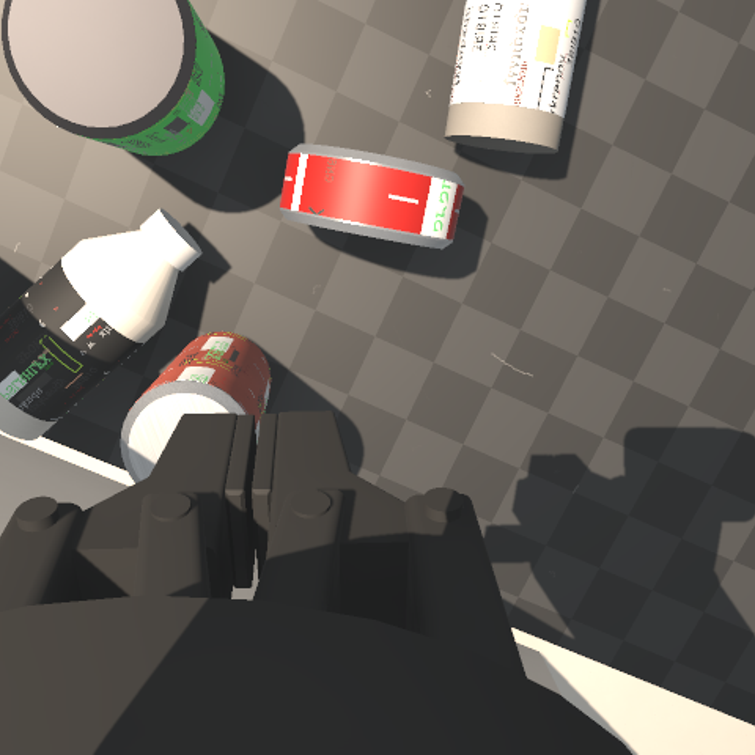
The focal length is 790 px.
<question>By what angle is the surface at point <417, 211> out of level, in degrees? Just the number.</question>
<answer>26</answer>
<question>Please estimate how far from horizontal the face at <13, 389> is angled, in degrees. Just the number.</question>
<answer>8</answer>
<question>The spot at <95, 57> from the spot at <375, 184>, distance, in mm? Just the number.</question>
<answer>121</answer>
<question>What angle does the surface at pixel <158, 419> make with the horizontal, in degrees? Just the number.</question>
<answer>0</answer>
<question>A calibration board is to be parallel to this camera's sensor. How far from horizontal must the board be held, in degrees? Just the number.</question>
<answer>13</answer>
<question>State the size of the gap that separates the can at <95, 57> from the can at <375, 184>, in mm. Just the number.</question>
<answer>43</answer>
